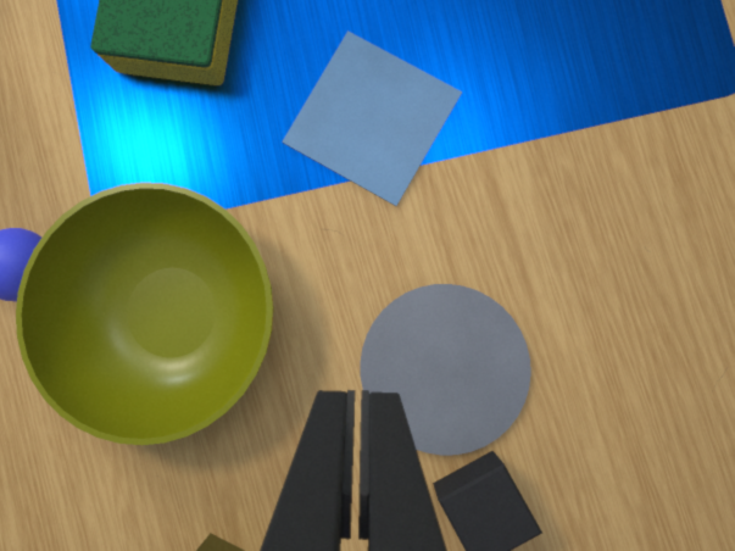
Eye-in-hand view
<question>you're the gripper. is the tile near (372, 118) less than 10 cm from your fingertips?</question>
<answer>no</answer>
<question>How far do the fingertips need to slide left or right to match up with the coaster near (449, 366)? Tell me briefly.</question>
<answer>Maybe 4.7 cm right.</answer>
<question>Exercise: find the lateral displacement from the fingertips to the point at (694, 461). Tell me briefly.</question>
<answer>Something like 17.4 cm right.</answer>
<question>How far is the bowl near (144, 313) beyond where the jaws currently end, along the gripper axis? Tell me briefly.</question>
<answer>About 23.0 cm along the axis.</answer>
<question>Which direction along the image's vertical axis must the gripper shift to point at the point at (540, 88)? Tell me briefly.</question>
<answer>Head up to aim at the point at (540, 88).</answer>
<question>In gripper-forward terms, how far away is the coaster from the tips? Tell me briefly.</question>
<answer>Still 21.4 cm.</answer>
